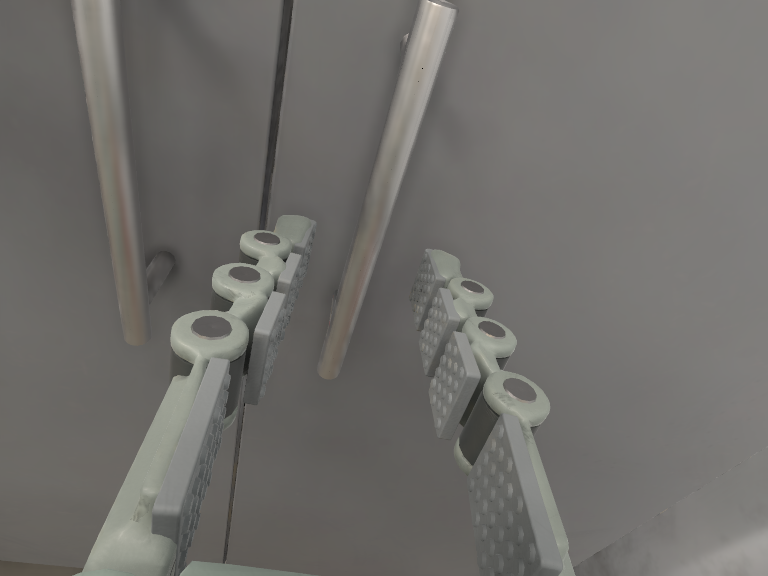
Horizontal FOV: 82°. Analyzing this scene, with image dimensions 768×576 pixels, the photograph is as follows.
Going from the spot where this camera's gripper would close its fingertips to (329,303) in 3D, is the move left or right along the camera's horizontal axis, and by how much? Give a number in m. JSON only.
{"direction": "left", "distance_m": 0.024}

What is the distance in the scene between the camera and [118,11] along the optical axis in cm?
12.6

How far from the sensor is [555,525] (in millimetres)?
72

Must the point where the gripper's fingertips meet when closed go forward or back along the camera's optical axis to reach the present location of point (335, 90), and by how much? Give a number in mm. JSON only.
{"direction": "forward", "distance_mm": 26}

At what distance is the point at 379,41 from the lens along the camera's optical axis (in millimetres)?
164

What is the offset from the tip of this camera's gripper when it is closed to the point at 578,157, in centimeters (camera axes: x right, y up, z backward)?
(9.1, 5.6, -4.3)

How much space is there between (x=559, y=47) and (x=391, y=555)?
1.709ft

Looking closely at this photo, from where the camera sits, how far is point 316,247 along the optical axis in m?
0.225

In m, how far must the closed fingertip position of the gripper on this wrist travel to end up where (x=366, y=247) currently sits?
0.026

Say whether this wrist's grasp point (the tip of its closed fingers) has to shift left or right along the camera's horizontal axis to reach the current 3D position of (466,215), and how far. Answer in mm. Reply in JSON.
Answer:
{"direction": "right", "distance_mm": 46}

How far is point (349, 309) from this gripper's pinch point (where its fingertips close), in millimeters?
45

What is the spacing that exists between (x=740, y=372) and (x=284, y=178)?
307 mm

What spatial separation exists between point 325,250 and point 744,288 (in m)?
0.227

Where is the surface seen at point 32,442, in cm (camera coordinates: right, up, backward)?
(-27.8, -12.2, -35.0)

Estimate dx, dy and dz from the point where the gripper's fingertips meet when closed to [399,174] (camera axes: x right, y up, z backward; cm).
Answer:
(1.2, 3.8, -0.3)

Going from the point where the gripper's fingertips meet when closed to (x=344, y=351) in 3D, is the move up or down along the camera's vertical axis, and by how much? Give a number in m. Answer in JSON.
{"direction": "down", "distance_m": 0.032}

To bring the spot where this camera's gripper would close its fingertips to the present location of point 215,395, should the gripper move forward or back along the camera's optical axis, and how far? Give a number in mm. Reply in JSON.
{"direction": "back", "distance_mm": 73}

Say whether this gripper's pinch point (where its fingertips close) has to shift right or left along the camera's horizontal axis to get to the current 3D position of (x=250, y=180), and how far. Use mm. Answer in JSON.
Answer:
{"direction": "left", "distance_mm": 54}

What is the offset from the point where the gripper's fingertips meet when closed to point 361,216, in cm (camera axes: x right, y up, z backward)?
(-0.2, 2.6, -1.6)

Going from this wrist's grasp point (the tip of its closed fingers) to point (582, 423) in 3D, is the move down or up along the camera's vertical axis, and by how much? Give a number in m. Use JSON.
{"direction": "down", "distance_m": 0.101}
